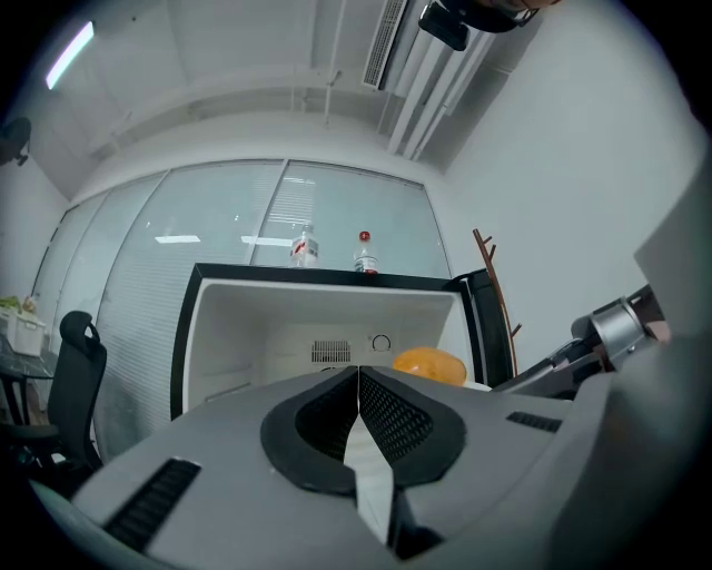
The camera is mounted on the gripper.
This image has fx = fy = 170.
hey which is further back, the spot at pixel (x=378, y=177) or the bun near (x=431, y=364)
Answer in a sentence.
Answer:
That would be the spot at pixel (x=378, y=177).
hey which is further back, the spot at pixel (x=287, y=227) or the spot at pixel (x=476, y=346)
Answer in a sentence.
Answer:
That would be the spot at pixel (x=287, y=227).
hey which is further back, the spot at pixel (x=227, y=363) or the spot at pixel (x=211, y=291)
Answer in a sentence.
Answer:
That would be the spot at pixel (x=227, y=363).
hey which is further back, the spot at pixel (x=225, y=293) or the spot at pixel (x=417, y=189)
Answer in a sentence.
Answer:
That would be the spot at pixel (x=417, y=189).
